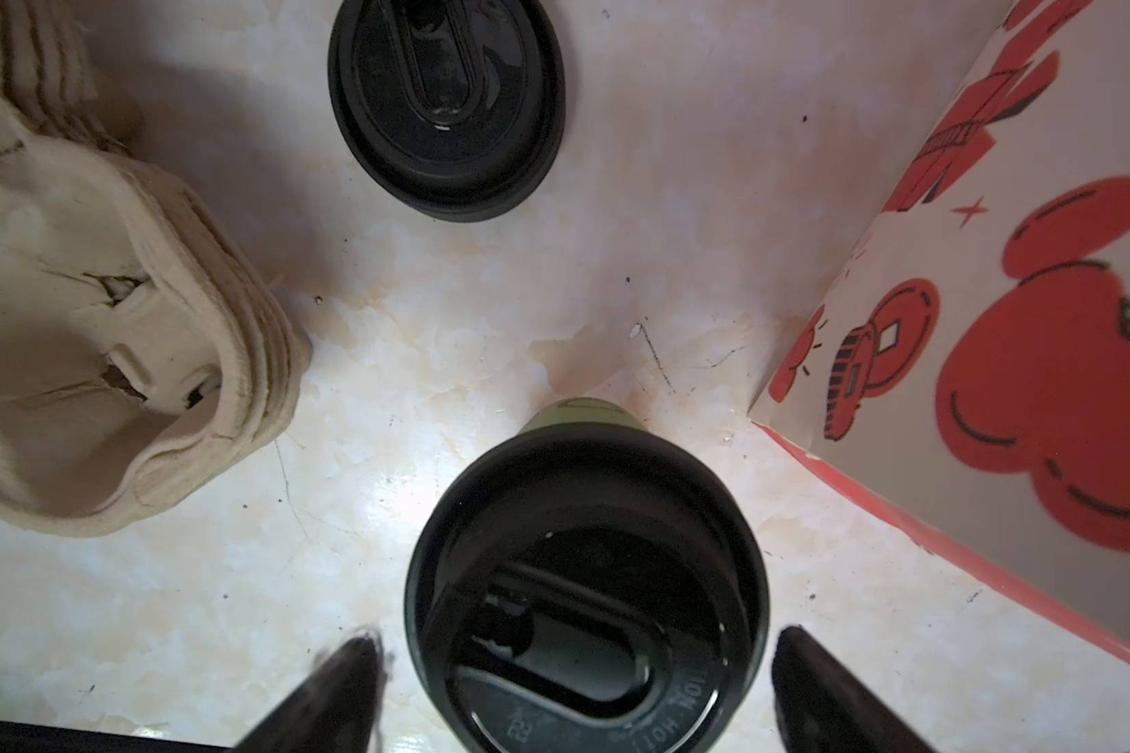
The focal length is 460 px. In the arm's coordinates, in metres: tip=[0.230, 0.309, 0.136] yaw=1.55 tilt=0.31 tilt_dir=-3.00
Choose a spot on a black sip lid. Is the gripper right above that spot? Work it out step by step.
Black sip lid: pixel (587, 624)
Spot straight below the gripper: (573, 638)
Error right in the picture ≈ 0.003 m
Error up in the picture ≈ 0.003 m
Picture right, in the arm's axes = (cos(yaw), sin(yaw)) = (cos(1.55), sin(1.55)) = (0.021, 1.000)
Picture up, in the arm's axes = (-sin(yaw), cos(yaw)) = (-1.000, 0.021)
Move = error right * picture right + error up * picture up = 0.003 * (0.021, 1.000) + 0.003 * (-1.000, 0.021) = (-0.003, 0.003) m
New position = tip + move = (0.230, 0.309) + (-0.003, 0.003) = (0.227, 0.312) m
Length of the move = sqrt((-0.003)^2 + 0.003^2) = 0.004 m
Lined up (within 0.02 m)? 0.004 < 0.02, so yes
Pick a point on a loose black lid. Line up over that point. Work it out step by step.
Loose black lid: pixel (447, 107)
Spot straight below the gripper: (573, 638)
Error right in the picture ≈ -0.050 m
Error up in the picture ≈ 0.133 m
Picture right, in the arm's axes = (cos(yaw), sin(yaw)) = (cos(1.55), sin(1.55)) = (0.021, 1.000)
Picture up, in the arm's axes = (-sin(yaw), cos(yaw)) = (-1.000, 0.021)
Move = error right * picture right + error up * picture up = -0.050 * (0.021, 1.000) + 0.133 * (-1.000, 0.021) = (-0.134, -0.047) m
New position = tip + move = (0.230, 0.309) + (-0.134, -0.047) = (0.096, 0.262) m
Length of the move = sqrt((-0.134)^2 + (-0.047)^2) = 0.142 m
Lined up before the move (within 0.02 m)? 0.142 >= 0.02, so no
